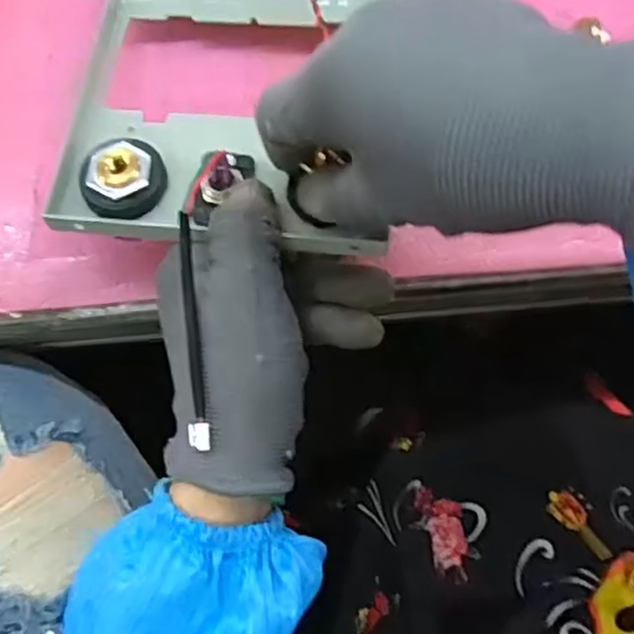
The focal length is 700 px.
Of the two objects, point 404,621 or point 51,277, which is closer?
point 51,277

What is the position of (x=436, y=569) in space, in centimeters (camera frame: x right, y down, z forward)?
(7.8, 16.6, 50.4)

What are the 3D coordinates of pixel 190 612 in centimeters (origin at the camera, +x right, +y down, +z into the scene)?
(-4.9, 10.9, 27.6)

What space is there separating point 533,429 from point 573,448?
0.092 ft

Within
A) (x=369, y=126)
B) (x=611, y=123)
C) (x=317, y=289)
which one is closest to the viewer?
(x=611, y=123)

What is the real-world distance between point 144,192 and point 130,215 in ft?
0.039

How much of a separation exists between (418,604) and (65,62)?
0.398 metres

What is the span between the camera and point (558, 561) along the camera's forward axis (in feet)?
1.573

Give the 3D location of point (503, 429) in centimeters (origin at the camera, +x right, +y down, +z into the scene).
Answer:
(13.1, 7.7, 52.5)

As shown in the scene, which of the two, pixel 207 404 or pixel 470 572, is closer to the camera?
pixel 207 404

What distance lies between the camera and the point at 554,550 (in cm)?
48.2

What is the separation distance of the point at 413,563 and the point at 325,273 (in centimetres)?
27.3

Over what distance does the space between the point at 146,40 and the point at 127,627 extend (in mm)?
269

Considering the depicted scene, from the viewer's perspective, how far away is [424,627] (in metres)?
0.464

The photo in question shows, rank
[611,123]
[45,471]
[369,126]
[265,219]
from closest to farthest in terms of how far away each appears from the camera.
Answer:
[611,123], [369,126], [265,219], [45,471]

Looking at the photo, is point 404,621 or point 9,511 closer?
point 9,511

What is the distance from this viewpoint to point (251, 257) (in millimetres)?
266

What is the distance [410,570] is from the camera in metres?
0.505

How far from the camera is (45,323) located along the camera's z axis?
1.124 ft

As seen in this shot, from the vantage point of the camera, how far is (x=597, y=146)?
0.186 meters

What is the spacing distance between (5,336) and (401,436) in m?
0.303

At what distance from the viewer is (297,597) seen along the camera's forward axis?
0.285m

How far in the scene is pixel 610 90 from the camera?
183 mm
